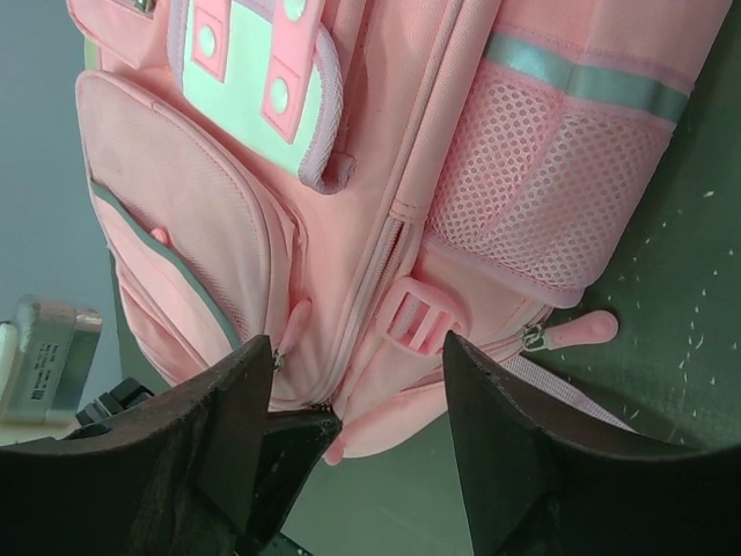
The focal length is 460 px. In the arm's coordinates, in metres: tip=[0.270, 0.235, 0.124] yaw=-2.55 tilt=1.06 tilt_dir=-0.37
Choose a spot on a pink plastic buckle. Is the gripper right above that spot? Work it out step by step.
Pink plastic buckle: at (415, 315)
Going straight down, the gripper lands at: (470, 321)
Offset right in the image ≈ -0.020 m
Offset up in the image ≈ 0.001 m
Image right, in the arm's axes = (cos(yaw), sin(yaw)) = (cos(-2.55), sin(-2.55)) = (-0.830, -0.558)
Image up, in the arm's axes = (-sin(yaw), cos(yaw)) = (0.558, -0.830)
Move = offset right × image right + offset up × image up = -0.020 × (-0.830, -0.558) + 0.001 × (0.558, -0.830) = (0.017, 0.010) m
Target = tip + move = (0.270, 0.235) + (0.017, 0.010) = (0.287, 0.245) m
Distance to move = √(0.017² + 0.010²) = 0.01972 m
Lined up (within 0.02 m)? 0.01972 < 0.02, so yes
